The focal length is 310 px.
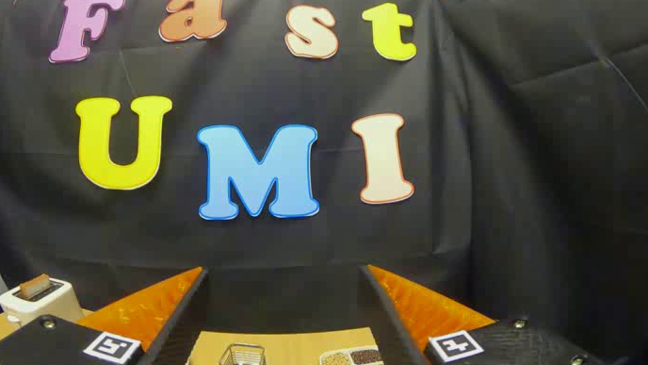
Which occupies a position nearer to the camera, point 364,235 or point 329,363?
point 329,363

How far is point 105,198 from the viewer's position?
2.405 feet

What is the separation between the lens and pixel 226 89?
0.82 meters

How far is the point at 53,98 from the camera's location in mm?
681

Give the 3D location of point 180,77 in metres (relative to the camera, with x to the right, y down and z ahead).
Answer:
(-0.420, -0.348, 0.788)

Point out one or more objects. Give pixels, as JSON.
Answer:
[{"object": "white toaster", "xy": [35, 298]}]

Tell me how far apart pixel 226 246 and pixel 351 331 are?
43.4 centimetres

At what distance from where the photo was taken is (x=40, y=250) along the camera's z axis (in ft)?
2.19

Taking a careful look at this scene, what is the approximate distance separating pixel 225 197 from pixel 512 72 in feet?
2.87

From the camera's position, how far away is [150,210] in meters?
0.76

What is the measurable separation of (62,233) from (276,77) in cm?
88.2

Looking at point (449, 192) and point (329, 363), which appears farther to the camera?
point (449, 192)

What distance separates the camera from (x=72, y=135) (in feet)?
2.31

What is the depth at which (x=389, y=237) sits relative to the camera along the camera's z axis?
34.58 inches

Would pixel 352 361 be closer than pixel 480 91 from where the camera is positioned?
Yes

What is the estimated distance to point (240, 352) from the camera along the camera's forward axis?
53.9cm

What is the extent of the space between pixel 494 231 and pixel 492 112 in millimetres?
386

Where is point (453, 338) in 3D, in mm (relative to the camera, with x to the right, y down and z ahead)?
(43, 58, 81)
